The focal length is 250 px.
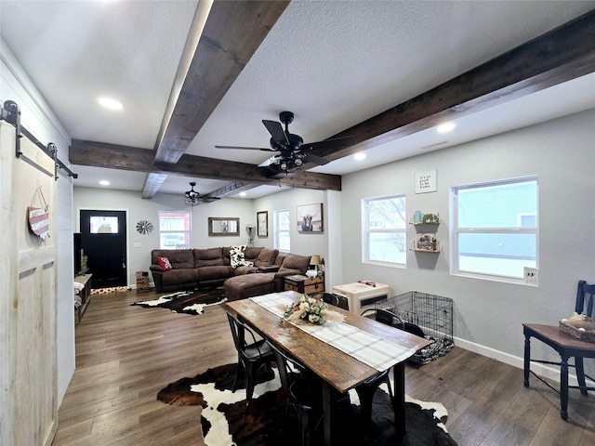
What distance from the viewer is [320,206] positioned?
5629mm

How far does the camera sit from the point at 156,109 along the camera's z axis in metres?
2.18

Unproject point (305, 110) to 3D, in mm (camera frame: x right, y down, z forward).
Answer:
(70, -994, 2227)

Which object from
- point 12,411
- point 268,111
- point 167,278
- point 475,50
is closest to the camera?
point 12,411

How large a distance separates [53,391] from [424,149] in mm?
4415

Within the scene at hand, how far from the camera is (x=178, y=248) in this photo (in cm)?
750

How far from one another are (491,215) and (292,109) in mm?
2667

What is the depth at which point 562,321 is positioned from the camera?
223 cm

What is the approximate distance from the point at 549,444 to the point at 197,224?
7.90 meters

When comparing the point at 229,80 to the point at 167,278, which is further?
the point at 167,278

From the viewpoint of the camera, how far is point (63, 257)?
245 cm

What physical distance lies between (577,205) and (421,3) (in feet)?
8.20

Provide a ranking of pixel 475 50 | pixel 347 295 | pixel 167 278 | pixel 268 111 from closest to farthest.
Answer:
pixel 475 50 → pixel 268 111 → pixel 347 295 → pixel 167 278

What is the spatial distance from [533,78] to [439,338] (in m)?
2.98

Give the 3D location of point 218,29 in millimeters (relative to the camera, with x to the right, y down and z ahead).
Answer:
(-329, -811, 1059)

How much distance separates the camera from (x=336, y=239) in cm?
489

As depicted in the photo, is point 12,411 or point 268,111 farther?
point 268,111

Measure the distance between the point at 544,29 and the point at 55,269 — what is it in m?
3.60

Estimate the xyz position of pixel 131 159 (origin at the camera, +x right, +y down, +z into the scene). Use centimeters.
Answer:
(-204, -78, 312)

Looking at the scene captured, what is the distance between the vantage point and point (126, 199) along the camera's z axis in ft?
22.1

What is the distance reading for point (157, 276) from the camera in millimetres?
6176

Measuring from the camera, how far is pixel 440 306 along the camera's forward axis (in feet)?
11.2

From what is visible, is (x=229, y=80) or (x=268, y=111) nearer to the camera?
(x=229, y=80)
